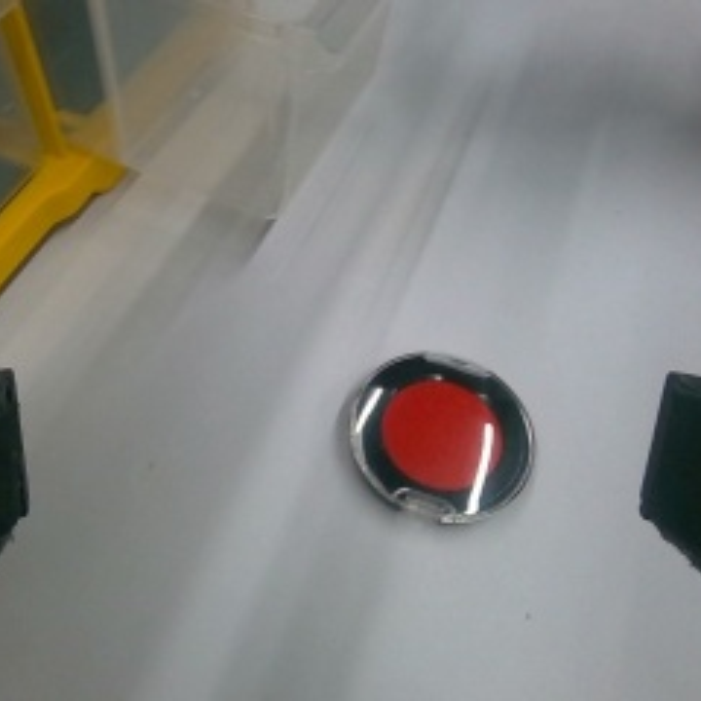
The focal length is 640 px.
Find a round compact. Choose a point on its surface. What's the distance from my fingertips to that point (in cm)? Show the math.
Where the fingertips would meet: at (331, 392), depth ≈ 11.4 cm
Round compact: at (442, 445), depth ≈ 21.2 cm
Ahead = object depth - fingertip depth = 21.2 - 11.4 = 9.8 cm
Right of the fingertips ≈ 4.5 cm
Down from the fingertips ≈ 2.4 cm
Distance = sqrt(ahead^2 + right^2 + down^2) = sqrt(9.8^2 + 4.5^2 + 2.4^2) = 11.0 cm
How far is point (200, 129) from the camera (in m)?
0.223
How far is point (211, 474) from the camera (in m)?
0.214
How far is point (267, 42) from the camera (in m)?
0.182
